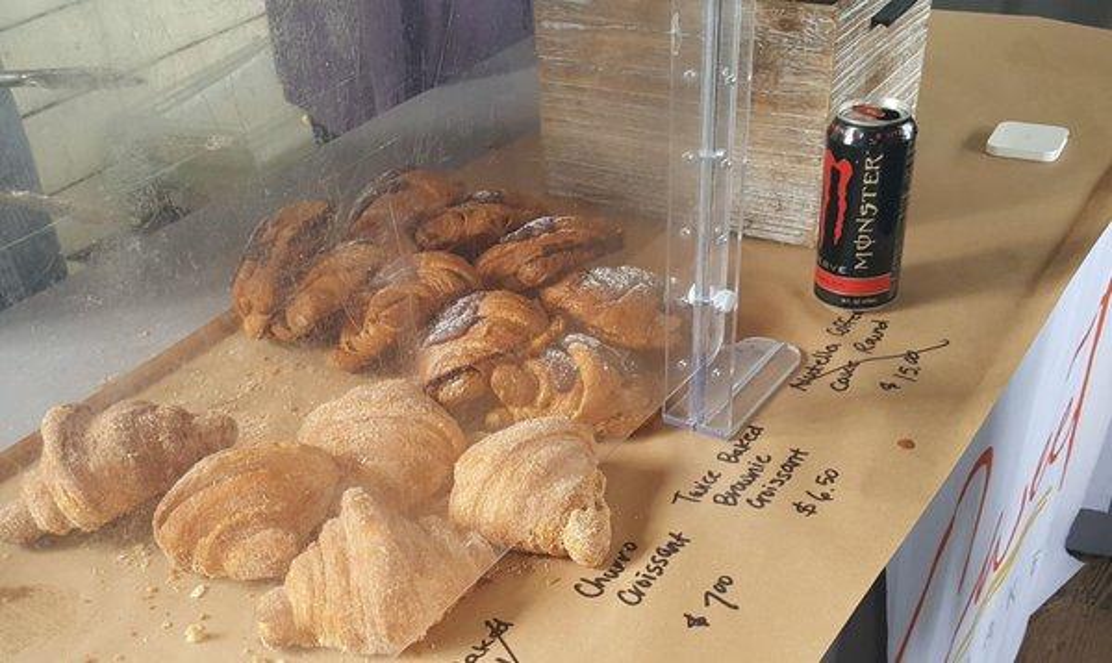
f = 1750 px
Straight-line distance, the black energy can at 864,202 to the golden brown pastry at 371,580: 19.8 inches.
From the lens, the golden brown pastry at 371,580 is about 39.0 inches away.
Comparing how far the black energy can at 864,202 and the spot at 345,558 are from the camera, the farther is the black energy can at 864,202.
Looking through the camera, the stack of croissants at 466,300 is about 44.3 inches away.
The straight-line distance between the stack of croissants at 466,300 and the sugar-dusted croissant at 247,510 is 8.1 inches.
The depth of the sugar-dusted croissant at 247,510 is 39.9 inches.
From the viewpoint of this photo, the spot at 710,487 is 45.0 inches away.
